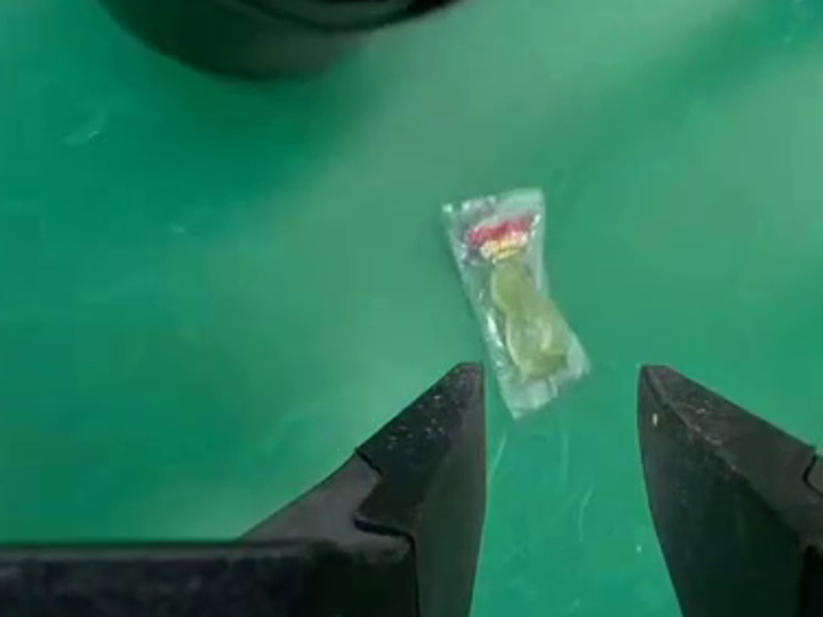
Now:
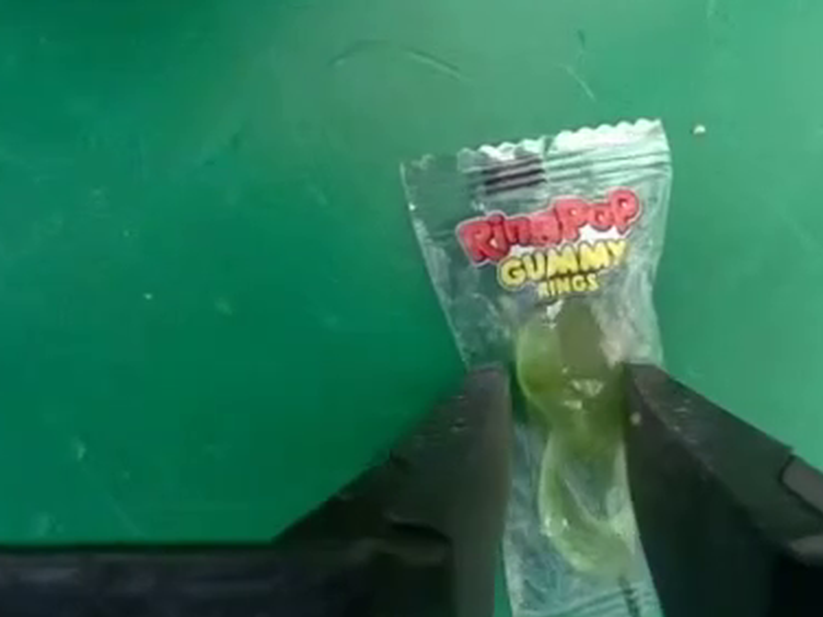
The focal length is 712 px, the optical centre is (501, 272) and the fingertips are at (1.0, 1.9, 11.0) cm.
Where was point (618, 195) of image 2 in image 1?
[524, 215]
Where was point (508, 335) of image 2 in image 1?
[489, 282]
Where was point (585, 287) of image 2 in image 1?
[514, 254]
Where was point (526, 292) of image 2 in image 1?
[492, 258]
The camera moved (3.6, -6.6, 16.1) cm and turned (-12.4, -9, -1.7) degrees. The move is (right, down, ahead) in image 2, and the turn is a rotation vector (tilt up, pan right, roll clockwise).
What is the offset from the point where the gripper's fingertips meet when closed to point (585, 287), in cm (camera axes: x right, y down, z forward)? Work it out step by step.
Same point in image 1: (514, 254)
Lens distortion: small
Without the rotation = (514, 254) rotated by (12.4, 9, 1.7) degrees = (633, 97)
Disparity in y = 97 - 287 = -190 px
Pixels from centre = 97 - 272 = -175 px
Depth = (focal length * move down - pixels from centre * move ahead) / disparity = (712 * (-6.6) - (-175) * 16.1) / (-190) = (-4699.2 - (-2817.5)) / (-190) = -1881.7 / (-190) = 9.9 cm
Right of the camera = (x - centre x) * depth / focal length = (585 - 501) * 9.9 / 712 = 1.2 cm
Down from the camera = (y - centre y) * depth / focal length = (287 - 272) * 9.9 / 712 = 0.2 cm
From the fingertips = (right, down, depth) - fingertips = (1.2, 0.2, 9.9) - (1.0, 1.9, 11.0) = (0.2, -1.7, -1.1) cm
Between the fingers? no
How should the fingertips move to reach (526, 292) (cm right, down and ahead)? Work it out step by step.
Same point in image 1: (492, 258)
Lens distortion: small
Without the rotation = (492, 258) rotated by (12.4, 9, 1.7) degrees = (609, 101)
Disparity in y = 101 - 292 = -191 px
Pixels from centre = 101 - 272 = -171 px
Depth = (focal length * move down - pixels from centre * move ahead) / disparity = (712 * (-6.6) - (-171) * 16.1) / (-191) = (-4699.2 - (-2753.1)) / (-191) = -1946.1 / (-191) = 10.2 cm
Right of the camera = (x - centre x) * depth / focal length = (526 - 501) * 10.2 / 712 = 0.4 cm
Down from the camera = (y - centre y) * depth / focal length = (292 - 272) * 10.2 / 712 = 0.3 cm
From the fingertips = (right, down, depth) - fingertips = (0.4, 0.3, 10.2) - (1.0, 1.9, 11.0) = (-0.6, -1.6, -0.8) cm
Between the fingers? maybe
